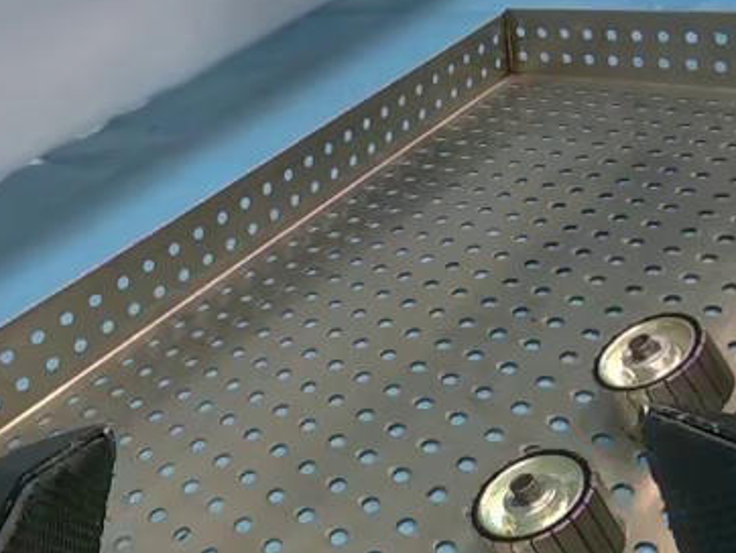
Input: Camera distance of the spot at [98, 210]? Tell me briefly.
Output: Estimated at 57.2 centimeters.
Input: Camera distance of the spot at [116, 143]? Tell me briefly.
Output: Estimated at 69.0 centimeters.
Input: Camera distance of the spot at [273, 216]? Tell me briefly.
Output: Estimated at 45.0 centimeters.
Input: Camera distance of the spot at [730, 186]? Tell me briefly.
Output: Estimated at 40.5 centimeters.
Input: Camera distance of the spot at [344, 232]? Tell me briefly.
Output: Estimated at 44.2 centimeters.
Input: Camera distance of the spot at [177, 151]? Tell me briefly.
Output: Estimated at 63.3 centimeters.
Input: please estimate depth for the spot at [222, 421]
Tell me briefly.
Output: It's roughly 33.4 centimeters from the lens.
